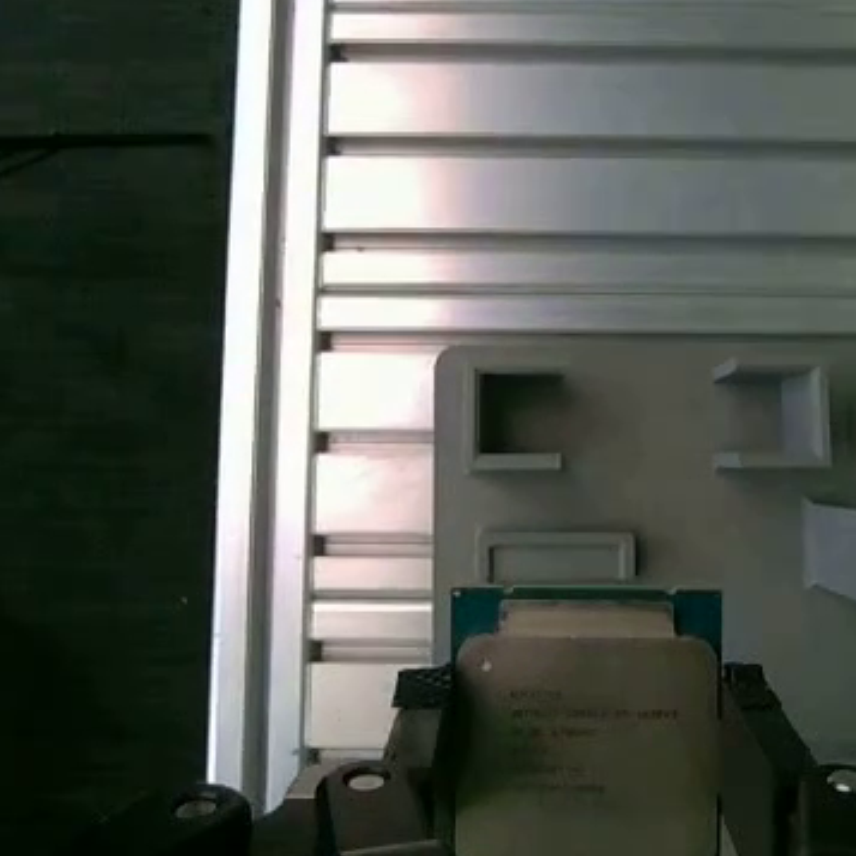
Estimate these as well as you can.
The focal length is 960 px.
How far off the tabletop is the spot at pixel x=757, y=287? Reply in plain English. Measured up from the tabletop, the spot at pixel x=757, y=287 is at 0.000m.
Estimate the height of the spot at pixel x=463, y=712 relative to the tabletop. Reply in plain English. Relative to the tabletop, the height of the spot at pixel x=463, y=712 is 0.217m.
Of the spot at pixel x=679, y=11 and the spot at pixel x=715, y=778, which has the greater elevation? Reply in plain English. Of the spot at pixel x=679, y=11 and the spot at pixel x=715, y=778, the spot at pixel x=715, y=778 is higher.
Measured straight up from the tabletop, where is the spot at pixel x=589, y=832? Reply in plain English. The spot at pixel x=589, y=832 is 0.216m above the tabletop.
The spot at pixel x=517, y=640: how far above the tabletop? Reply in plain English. Measured up from the tabletop, the spot at pixel x=517, y=640 is at 0.217m.
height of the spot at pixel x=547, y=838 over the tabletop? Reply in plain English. The spot at pixel x=547, y=838 is 0.217m above the tabletop.
